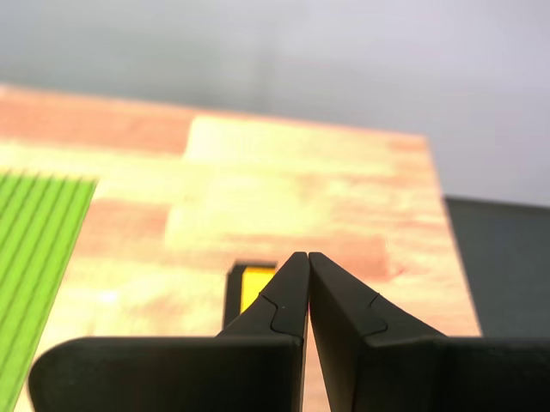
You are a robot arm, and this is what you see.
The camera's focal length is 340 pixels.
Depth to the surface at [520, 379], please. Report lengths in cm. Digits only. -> 3.6
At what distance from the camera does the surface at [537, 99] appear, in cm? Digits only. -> 108.1
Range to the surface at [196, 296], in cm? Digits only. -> 36.4
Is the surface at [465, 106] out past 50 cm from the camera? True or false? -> true
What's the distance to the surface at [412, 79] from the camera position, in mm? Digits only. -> 1044
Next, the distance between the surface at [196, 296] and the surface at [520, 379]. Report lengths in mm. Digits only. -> 357
